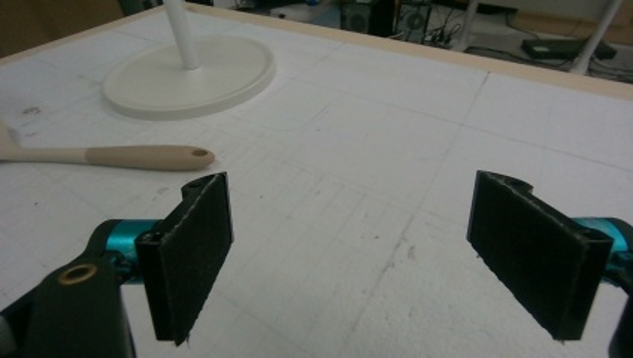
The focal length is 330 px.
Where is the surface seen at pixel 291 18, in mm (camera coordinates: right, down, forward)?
(-191, -1250, 2525)

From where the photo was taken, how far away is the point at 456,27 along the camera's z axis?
2159 mm

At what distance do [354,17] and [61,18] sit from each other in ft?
4.54

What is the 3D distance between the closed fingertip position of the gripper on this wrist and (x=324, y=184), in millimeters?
152

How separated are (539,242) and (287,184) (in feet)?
0.68

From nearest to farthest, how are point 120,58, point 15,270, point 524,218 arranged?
point 524,218 < point 15,270 < point 120,58

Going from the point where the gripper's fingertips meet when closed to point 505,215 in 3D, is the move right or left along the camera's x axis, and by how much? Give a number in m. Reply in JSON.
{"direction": "right", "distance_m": 0.041}

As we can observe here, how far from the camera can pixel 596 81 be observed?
37.0cm

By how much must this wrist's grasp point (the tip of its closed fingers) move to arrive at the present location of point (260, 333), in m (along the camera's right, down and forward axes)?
(-0.040, 0.080, 0.068)

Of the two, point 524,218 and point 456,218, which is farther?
point 456,218

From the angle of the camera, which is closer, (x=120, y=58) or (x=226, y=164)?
(x=226, y=164)

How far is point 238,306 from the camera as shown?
0.19 meters

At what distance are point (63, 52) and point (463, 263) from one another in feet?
1.99

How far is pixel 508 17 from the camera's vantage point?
7.603ft

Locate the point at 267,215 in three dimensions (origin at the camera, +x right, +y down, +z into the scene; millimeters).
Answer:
(-36, 28, 242)

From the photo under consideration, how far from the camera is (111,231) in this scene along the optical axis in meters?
0.08

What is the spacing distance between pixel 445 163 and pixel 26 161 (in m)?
0.38

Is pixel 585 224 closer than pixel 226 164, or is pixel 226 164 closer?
pixel 585 224

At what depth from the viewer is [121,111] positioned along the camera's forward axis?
351 mm

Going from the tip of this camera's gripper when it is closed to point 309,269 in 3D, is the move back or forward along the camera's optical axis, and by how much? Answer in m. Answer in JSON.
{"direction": "forward", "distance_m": 0.096}

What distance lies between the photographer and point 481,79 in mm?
380

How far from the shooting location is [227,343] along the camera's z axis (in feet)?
0.58

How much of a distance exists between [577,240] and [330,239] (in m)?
0.17

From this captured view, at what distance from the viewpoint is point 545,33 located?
2069 millimetres

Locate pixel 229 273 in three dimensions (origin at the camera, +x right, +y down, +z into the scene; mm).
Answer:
(-56, 61, 208)

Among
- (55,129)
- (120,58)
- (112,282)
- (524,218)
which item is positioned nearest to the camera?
(112,282)

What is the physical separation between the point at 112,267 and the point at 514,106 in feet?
1.25
